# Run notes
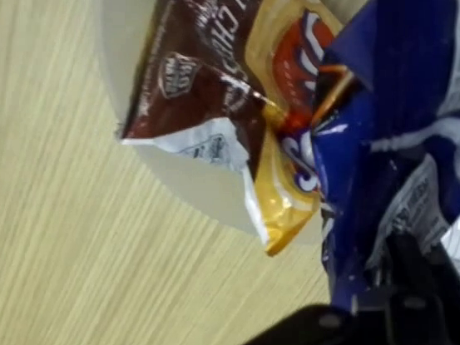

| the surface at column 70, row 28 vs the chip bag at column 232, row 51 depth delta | 5 centimeters |
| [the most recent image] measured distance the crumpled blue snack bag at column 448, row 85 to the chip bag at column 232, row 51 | 13 centimeters |
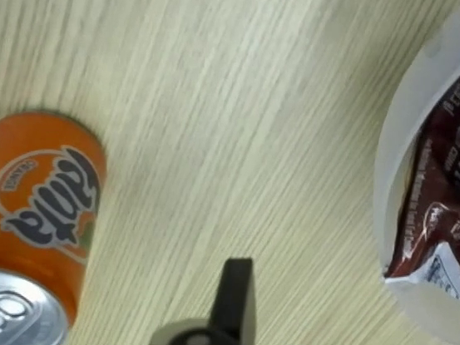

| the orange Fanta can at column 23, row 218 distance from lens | 23 centimeters |
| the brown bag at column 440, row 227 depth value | 24 centimeters |
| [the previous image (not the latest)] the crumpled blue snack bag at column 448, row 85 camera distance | 13 centimeters |
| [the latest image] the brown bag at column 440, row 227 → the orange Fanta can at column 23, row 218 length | 16 centimeters |
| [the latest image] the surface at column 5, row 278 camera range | 21 centimeters |
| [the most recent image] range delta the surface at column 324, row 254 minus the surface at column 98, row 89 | 6 centimeters |
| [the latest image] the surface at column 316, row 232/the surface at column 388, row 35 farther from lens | the surface at column 316, row 232 |
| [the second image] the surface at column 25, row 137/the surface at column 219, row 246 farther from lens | the surface at column 219, row 246 |
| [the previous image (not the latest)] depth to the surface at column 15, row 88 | 31 centimeters |
